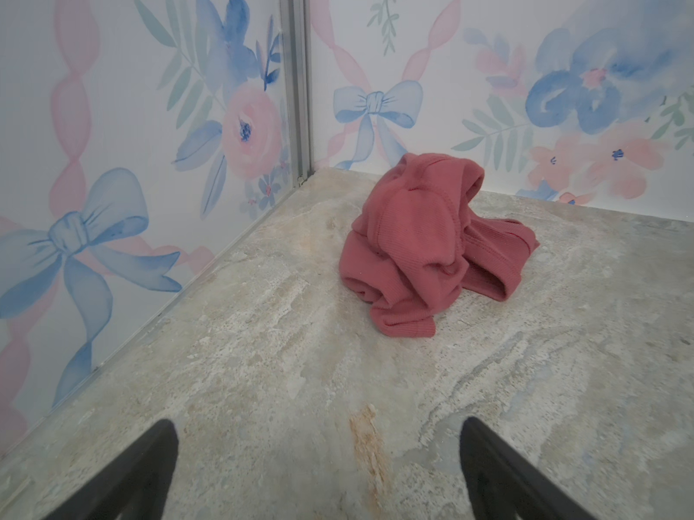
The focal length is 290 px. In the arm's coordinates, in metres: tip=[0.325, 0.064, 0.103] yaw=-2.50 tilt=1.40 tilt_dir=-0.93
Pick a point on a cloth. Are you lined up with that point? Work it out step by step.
Cloth: pixel (427, 243)
Spot straight below the gripper: below the image
Error right in the image ≈ 0.081 m
Error up in the image ≈ 0.132 m
Image right, in the arm's axes = (cos(yaw), sin(yaw)) = (cos(-2.50), sin(-2.50)) = (-0.801, -0.598)
Image up, in the arm's axes = (-sin(yaw), cos(yaw)) = (0.598, -0.801)
Move = error right × image right + error up × image up = 0.081 × (-0.801, -0.598) + 0.132 × (0.598, -0.801) = (0.014, -0.154) m
New position = tip + move = (0.325, 0.064) + (0.014, -0.154) = (0.339, -0.090) m
Length of the move = √(0.014² + (-0.154)²) = 0.155 m
Lined up (within 0.02 m)? 0.155 ≥ 0.02, so no
